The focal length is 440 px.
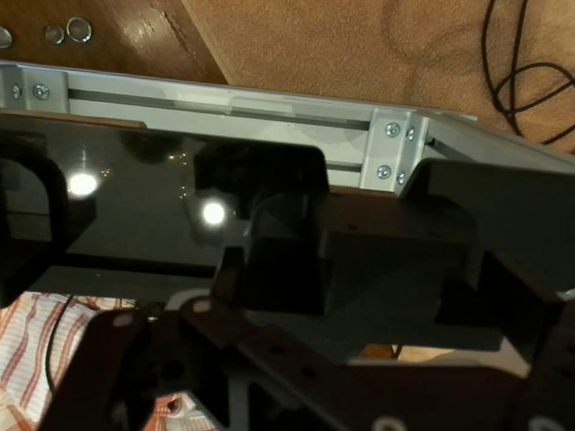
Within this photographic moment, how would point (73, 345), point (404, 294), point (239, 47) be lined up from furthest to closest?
point (73, 345), point (239, 47), point (404, 294)

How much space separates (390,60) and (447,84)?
0.208 ft

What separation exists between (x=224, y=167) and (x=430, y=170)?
0.089 metres

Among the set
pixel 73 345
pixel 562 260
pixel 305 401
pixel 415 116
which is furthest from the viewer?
pixel 73 345

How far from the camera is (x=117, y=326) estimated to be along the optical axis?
0.335 ft

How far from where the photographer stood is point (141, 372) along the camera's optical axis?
103 millimetres

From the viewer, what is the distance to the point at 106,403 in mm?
80

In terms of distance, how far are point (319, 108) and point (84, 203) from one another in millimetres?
266

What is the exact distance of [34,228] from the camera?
17.7 centimetres

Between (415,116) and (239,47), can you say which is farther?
(239,47)

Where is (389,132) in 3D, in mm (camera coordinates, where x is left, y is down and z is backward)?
(-94, -77, -408)

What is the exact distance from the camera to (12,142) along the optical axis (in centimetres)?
17.3

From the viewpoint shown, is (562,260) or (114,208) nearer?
(114,208)

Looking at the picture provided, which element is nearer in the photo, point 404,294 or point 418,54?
point 404,294

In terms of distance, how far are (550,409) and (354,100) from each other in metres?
0.369

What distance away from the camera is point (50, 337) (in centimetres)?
45.9

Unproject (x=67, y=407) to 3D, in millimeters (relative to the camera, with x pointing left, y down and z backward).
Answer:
(40, 35, -80)

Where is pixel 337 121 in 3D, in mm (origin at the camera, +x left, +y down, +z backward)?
(-47, -88, -411)

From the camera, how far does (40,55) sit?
1.354 feet

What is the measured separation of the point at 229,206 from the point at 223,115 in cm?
23.4

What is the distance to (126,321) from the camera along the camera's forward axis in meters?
0.104

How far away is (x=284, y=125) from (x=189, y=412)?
1.147 feet

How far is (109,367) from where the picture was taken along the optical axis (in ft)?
0.294
